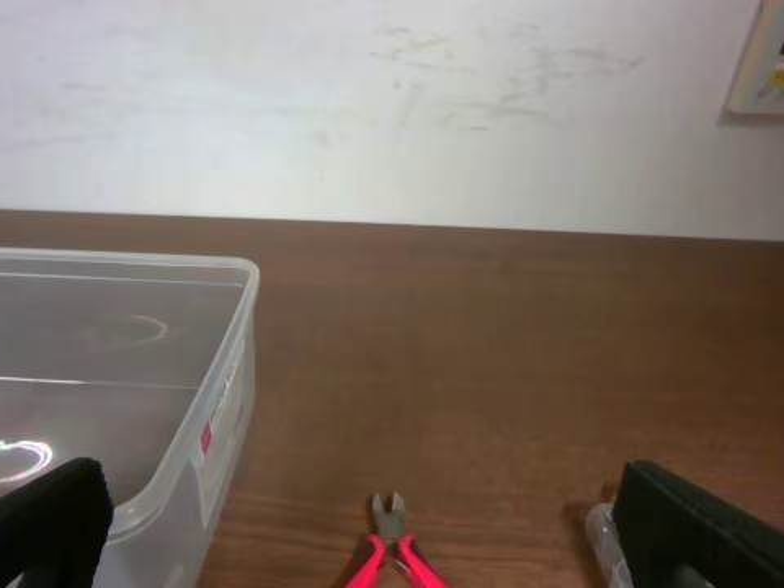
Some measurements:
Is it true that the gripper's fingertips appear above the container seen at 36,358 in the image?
no
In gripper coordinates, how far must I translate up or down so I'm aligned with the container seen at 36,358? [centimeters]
down: 12.0 cm
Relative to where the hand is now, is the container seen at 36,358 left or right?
left
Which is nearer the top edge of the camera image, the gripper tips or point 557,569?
the gripper tips
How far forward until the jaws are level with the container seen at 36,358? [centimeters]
23.7 cm
